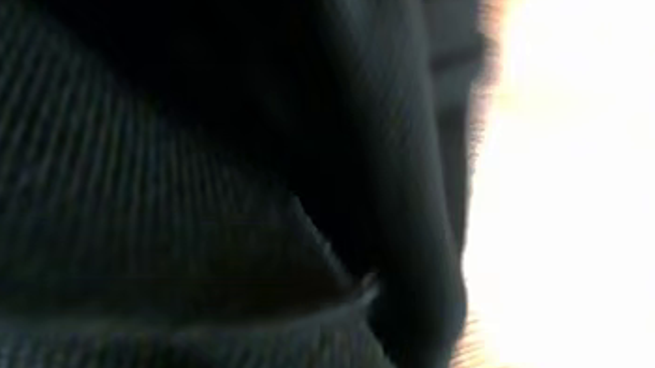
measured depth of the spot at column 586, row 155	0.358m
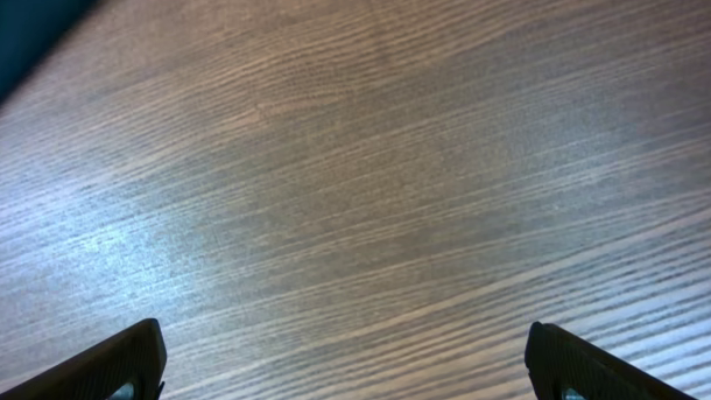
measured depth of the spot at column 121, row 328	0.210m
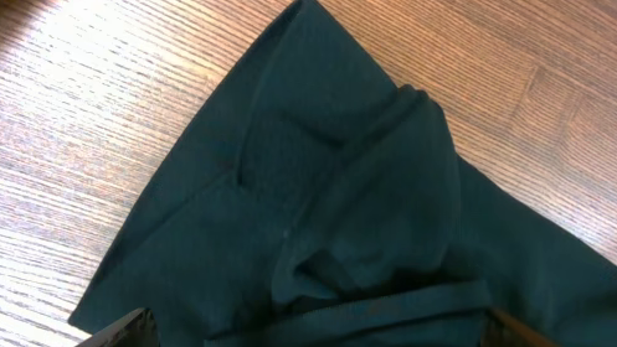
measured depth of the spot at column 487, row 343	0.090m
